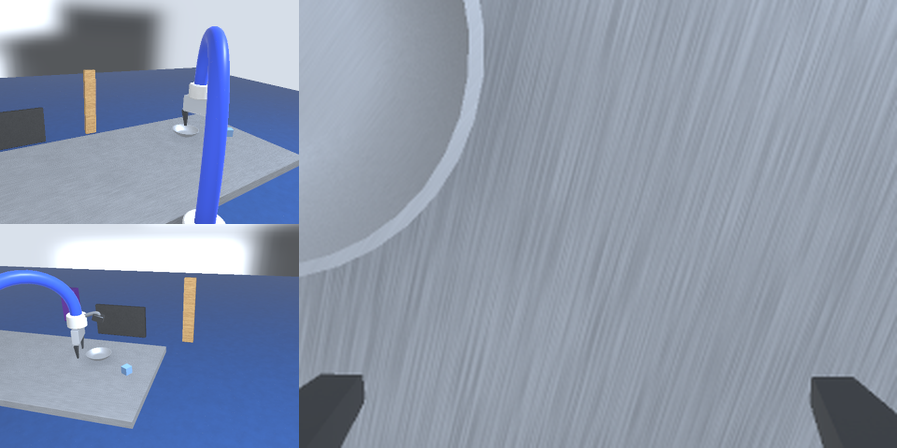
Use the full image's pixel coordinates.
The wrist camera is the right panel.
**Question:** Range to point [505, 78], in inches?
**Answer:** 7.8 in

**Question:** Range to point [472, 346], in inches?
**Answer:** 8.8 in

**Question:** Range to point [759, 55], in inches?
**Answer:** 7.7 in

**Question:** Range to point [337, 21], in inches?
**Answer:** 7.5 in

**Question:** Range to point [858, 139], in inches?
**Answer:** 7.9 in

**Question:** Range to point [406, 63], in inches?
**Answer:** 7.6 in

